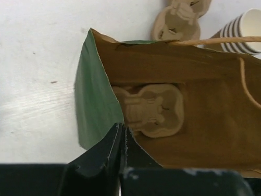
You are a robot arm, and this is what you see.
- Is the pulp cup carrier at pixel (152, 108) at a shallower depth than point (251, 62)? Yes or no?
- no
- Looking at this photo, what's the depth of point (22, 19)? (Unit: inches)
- The depth is 16 inches.
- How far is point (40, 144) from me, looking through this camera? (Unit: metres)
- I'd say 0.40 metres.
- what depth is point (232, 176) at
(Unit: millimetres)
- Around 32 millimetres.
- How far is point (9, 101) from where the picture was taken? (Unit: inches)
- Somewhere near 15 inches.
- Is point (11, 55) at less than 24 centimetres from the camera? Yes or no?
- no
